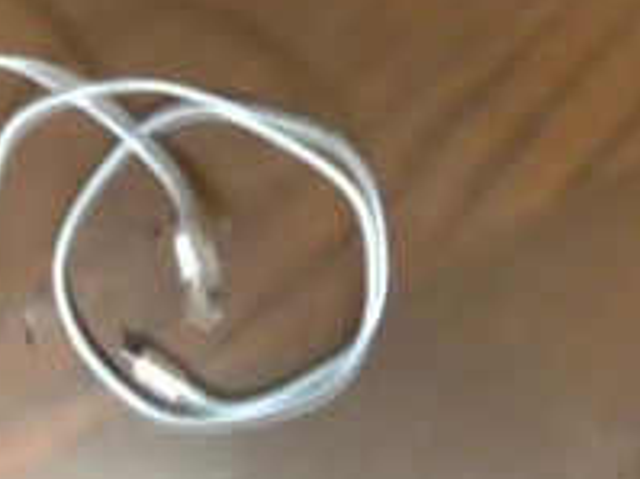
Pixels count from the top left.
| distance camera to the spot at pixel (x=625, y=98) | 36.3 centimetres |
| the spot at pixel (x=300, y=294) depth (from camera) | 35.6 centimetres |
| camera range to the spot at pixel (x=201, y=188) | 34.8 centimetres |
